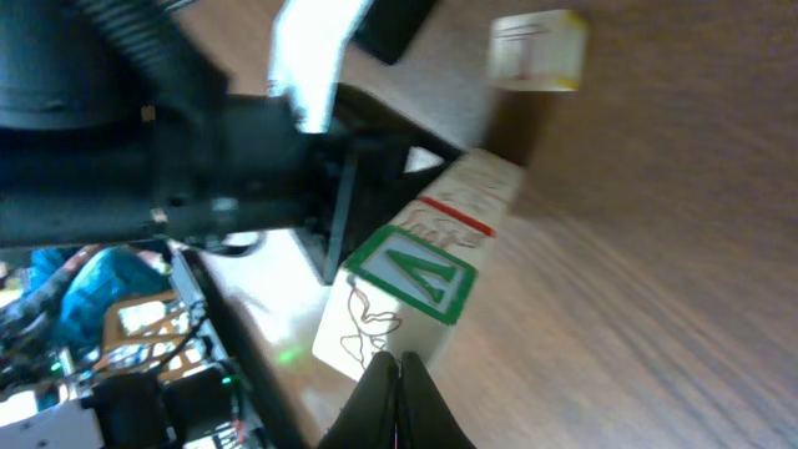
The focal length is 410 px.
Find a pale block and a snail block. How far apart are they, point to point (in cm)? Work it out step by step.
Pale block: pixel (539, 39), depth ≈ 17.3 cm
Snail block: pixel (408, 276), depth ≈ 10.3 cm
Gap in the image plane ≈ 10.9 cm
Depth gap = 17.3 - 10.3 = 7.0 cm
Distance = sqrt(gap in the image plane^2 + depth gap^2) = sqrt(10.9^2 + 7.0^2) = 13.0 cm
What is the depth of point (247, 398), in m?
0.42
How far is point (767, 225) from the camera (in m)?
0.15
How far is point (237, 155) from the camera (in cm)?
14.4
